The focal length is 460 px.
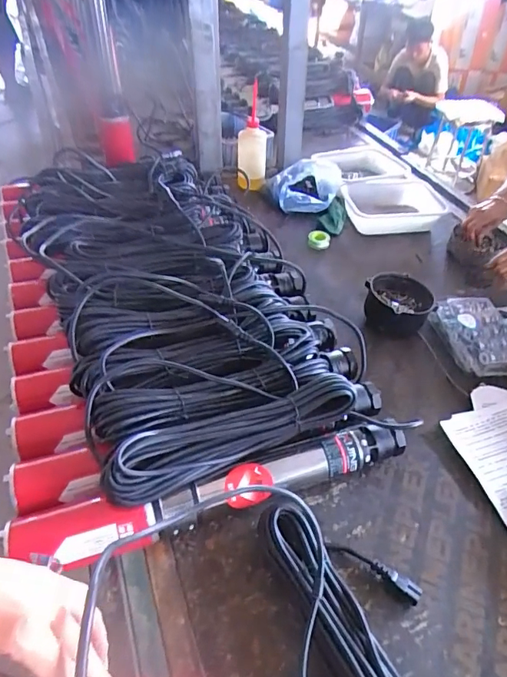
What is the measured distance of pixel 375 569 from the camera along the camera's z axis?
22.69 inches

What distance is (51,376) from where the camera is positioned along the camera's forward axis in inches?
27.88

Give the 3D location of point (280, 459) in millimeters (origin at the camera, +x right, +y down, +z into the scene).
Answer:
(37, 167, 629)

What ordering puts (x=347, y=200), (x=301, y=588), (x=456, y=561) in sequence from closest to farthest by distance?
(x=301, y=588)
(x=456, y=561)
(x=347, y=200)

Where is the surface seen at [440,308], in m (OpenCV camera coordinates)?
(0.375, -0.060, 0.912)

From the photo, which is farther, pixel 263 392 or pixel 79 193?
pixel 79 193

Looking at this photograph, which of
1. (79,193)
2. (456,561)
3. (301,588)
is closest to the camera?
(301,588)

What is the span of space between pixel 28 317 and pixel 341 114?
1.475 m

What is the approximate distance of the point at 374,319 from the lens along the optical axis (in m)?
0.905

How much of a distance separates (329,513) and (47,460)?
0.387 metres

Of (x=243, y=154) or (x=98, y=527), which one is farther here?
(x=243, y=154)

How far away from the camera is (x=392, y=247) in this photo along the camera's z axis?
1.175m

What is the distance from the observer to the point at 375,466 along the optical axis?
68.4 cm

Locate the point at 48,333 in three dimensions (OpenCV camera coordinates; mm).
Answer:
(-342, -8, 778)

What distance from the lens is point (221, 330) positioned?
70.7cm

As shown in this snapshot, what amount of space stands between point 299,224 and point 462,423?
66.4 cm

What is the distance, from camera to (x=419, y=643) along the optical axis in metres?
0.526

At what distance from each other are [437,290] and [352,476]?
22.98 inches

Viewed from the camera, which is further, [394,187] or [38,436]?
[394,187]

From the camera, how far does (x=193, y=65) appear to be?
1.259m

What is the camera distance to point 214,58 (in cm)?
116.3

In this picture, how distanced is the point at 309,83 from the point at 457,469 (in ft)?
4.814

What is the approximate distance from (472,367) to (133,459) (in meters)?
0.614
